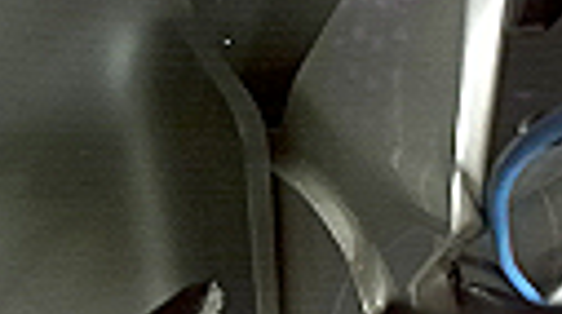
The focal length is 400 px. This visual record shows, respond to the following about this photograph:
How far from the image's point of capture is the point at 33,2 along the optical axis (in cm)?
13.4

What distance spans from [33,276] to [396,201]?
0.134 m

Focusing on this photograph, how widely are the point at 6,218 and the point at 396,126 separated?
0.138 meters

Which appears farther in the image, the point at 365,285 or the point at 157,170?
the point at 157,170

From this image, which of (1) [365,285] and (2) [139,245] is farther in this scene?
(2) [139,245]

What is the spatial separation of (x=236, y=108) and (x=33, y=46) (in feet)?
0.249

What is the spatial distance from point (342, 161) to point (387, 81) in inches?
1.19

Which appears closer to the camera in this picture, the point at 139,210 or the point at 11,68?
the point at 11,68

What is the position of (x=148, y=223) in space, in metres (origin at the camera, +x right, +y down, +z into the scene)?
(-0.056, 0.028, 0.165)

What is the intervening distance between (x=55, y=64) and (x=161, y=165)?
0.178ft

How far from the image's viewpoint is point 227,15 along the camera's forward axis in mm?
204

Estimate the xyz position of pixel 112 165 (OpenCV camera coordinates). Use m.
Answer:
(-0.067, 0.004, 0.155)

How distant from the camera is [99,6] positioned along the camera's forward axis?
0.479 feet

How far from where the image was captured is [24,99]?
136 millimetres

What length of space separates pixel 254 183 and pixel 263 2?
0.118m

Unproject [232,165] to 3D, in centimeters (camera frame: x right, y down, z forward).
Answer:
(-1.8, 0.3, 14.4)

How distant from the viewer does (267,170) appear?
145mm

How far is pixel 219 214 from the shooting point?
0.154m

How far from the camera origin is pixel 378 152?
127mm

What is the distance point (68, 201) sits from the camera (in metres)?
0.149

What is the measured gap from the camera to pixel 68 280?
0.152 meters
